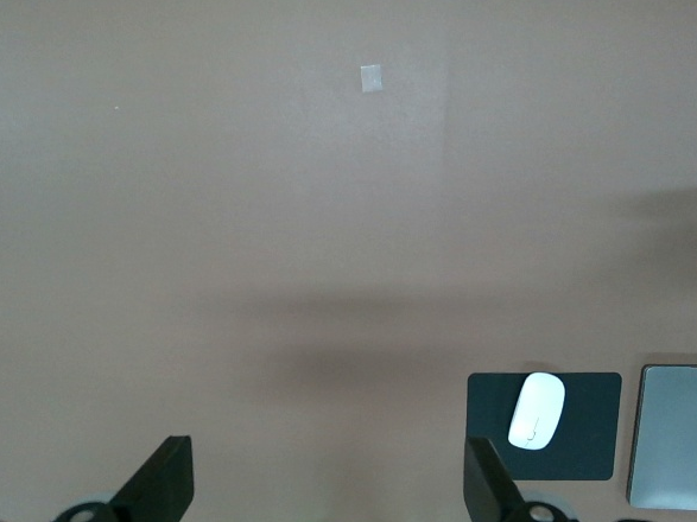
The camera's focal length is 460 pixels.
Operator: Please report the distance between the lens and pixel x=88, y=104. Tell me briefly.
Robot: I'd say 59.2 cm.
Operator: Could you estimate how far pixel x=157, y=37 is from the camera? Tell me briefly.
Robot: Close to 57.3 cm.
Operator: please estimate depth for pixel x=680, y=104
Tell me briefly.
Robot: 54.7 cm.
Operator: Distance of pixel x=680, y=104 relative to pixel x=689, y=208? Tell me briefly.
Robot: About 12.6 cm apart.
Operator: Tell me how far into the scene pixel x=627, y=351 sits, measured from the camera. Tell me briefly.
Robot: Looks like 60.1 cm.
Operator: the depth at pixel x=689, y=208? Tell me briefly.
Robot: I'd estimate 56.6 cm.
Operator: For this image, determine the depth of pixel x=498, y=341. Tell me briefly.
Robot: It's 60.9 cm away.
